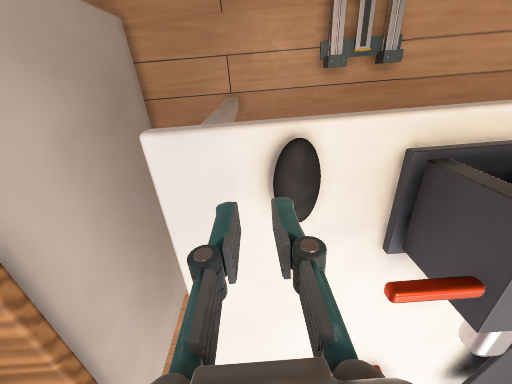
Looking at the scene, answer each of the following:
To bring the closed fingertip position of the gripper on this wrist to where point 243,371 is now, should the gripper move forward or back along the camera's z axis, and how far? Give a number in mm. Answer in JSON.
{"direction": "back", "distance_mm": 82}

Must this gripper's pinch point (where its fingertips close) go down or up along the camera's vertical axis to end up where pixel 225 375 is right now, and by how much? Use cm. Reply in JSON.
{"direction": "down", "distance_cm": 2.0}

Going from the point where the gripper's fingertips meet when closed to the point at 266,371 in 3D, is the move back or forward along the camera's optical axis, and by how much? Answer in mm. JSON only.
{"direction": "back", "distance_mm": 83}

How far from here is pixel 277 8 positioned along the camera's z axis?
783 mm

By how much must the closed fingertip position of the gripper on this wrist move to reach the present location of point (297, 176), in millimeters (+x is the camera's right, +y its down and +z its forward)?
(45, -39, 109)

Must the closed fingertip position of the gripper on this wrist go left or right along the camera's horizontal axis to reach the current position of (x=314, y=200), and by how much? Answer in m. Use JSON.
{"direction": "right", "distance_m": 0.070}

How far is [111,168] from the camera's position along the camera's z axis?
0.664 metres

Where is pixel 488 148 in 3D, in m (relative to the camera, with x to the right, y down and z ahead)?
(0.256, -0.048, 0.247)

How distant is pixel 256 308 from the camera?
382 mm

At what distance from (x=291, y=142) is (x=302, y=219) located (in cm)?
9.9

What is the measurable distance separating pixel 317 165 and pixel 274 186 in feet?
0.175

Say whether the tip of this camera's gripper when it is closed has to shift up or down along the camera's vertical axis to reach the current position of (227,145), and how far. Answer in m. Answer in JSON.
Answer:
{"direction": "up", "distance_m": 0.074}

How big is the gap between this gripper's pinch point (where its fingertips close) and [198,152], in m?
0.152

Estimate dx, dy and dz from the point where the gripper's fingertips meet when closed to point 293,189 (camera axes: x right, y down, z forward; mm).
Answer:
(42, -25, 116)

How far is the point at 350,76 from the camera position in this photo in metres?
0.888

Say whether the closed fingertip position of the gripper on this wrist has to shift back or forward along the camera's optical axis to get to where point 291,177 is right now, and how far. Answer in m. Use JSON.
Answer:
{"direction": "forward", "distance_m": 0.109}

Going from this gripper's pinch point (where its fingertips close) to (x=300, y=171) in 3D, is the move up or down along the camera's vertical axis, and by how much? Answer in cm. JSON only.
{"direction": "up", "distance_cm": 4.4}

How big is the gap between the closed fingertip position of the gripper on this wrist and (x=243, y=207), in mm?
155

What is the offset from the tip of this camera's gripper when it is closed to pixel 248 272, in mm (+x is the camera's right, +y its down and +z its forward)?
(-12, 101, 208)

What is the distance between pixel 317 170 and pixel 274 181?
0.165ft
